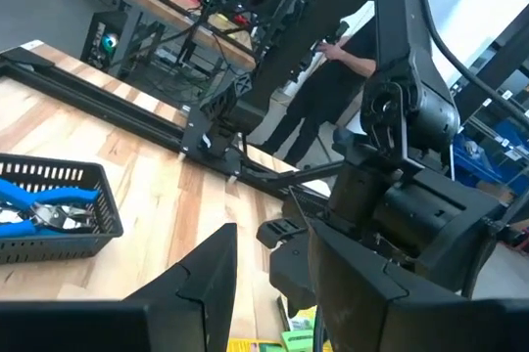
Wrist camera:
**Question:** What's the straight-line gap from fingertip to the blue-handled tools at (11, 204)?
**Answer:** 31.3 cm.

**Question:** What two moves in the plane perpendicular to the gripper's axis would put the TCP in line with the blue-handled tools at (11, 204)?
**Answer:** Left 24.2 cm and down 7.3 cm.

